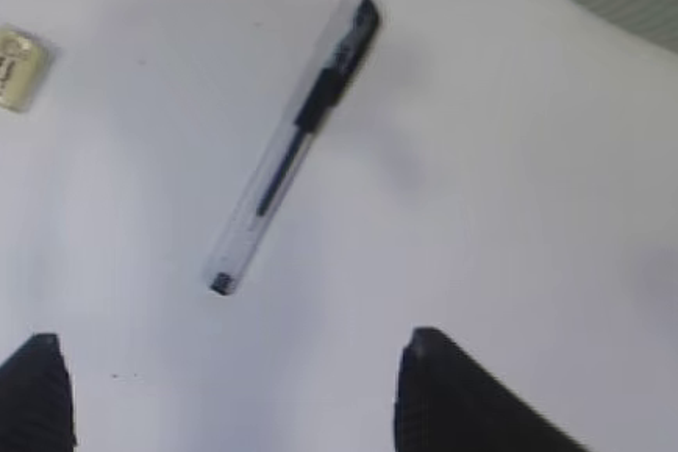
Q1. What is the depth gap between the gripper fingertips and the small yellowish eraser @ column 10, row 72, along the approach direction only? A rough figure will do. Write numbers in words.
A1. two hundred thirty-eight millimetres

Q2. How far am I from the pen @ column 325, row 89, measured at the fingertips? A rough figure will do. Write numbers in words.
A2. two hundred thirty-six millimetres

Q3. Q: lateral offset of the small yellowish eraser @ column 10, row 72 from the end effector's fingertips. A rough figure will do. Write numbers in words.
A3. left: ninety-four millimetres

